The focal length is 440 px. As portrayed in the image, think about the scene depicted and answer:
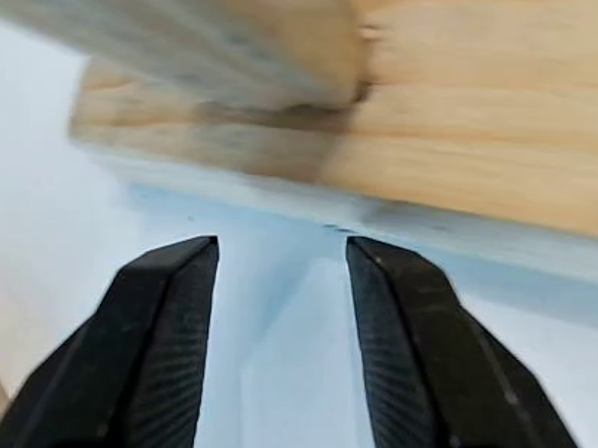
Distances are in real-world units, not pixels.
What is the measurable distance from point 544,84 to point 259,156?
0.057 m

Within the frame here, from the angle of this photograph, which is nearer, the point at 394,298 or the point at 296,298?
the point at 394,298

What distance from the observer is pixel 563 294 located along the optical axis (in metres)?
0.089

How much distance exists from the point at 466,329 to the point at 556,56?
49mm

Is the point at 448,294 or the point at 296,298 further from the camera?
the point at 296,298

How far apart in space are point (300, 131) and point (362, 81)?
0.054ft

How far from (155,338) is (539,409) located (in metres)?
0.052

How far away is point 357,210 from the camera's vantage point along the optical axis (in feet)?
0.319

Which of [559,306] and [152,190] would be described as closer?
[559,306]

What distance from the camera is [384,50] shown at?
90 mm

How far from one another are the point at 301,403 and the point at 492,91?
0.255 feet

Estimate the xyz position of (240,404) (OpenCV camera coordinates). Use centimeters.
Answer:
(-1.5, 4.5, 11.1)

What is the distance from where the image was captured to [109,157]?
134 millimetres

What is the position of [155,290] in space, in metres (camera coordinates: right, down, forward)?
(-0.022, 0.010, 0.068)

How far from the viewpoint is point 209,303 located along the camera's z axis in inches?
3.46

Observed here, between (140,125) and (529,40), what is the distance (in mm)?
98

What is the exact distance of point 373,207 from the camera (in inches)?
3.64

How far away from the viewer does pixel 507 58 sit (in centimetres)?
8.0

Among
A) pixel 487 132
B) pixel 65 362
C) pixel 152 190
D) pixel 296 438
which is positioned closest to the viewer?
pixel 65 362

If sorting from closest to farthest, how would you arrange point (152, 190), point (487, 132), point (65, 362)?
point (65, 362)
point (487, 132)
point (152, 190)

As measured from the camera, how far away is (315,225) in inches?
4.50

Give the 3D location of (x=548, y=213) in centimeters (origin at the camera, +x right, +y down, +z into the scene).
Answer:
(4.1, -0.2, 7.5)

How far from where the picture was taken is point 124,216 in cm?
13.6
